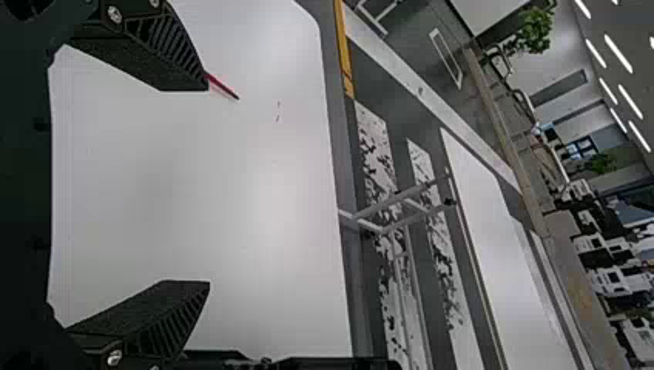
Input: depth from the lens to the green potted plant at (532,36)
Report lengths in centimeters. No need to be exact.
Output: 679
